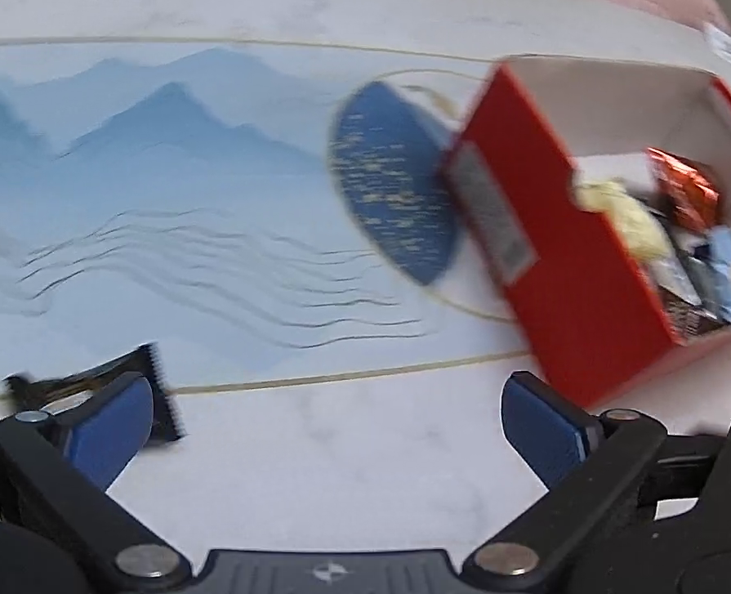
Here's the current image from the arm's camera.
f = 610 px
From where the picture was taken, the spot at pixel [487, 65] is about 547 millimetres away.
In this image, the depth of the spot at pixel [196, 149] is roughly 393 millimetres.
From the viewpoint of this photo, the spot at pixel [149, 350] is 307 millimetres away.
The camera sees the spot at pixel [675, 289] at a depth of 414 millimetres.
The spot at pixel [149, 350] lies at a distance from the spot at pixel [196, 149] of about 154 millimetres.
